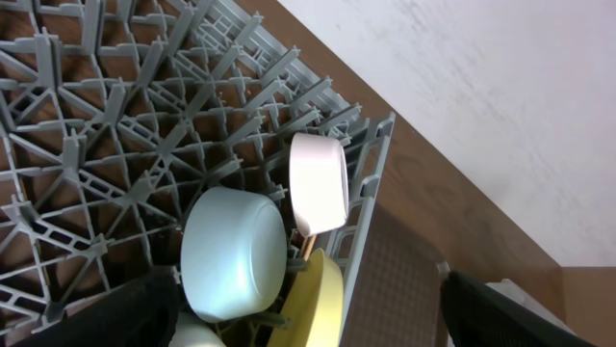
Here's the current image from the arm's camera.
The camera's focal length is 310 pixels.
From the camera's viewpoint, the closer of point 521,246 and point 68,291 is point 68,291.
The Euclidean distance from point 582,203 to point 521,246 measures 0.188m.
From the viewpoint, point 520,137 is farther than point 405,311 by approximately 0.089m.
